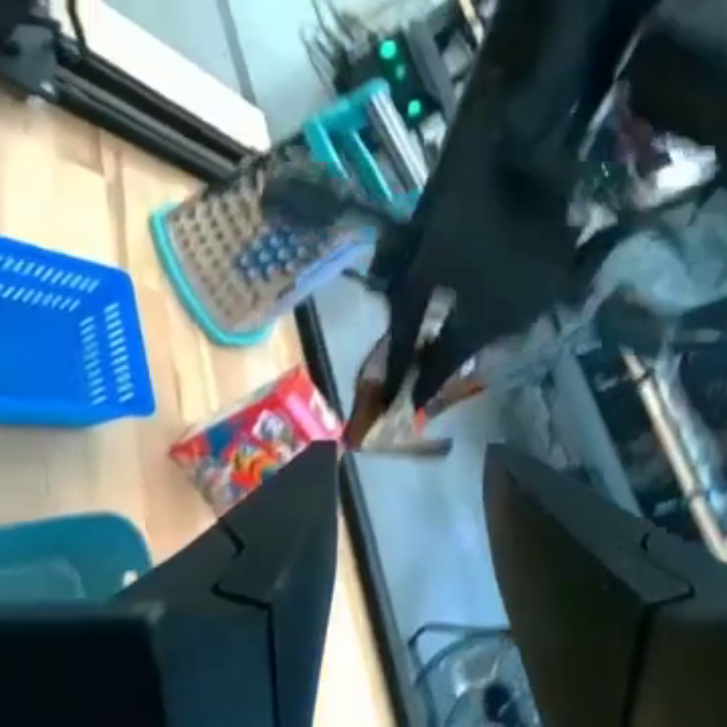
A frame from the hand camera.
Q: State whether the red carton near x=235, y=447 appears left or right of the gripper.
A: left
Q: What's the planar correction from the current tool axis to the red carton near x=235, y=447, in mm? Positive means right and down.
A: [-102, 178]
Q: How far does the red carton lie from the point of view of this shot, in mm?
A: 492
